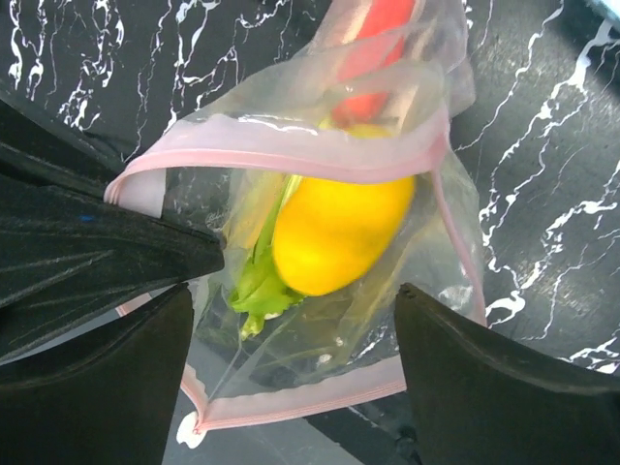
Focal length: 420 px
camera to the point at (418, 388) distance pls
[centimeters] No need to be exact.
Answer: 12 centimeters
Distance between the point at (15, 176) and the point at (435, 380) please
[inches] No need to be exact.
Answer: 5 inches
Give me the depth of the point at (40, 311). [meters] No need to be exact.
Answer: 0.13 meters
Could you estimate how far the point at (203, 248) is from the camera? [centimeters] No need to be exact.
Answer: 13 centimeters
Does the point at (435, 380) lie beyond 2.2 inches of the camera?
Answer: Yep
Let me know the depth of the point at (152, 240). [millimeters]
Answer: 120 millimeters
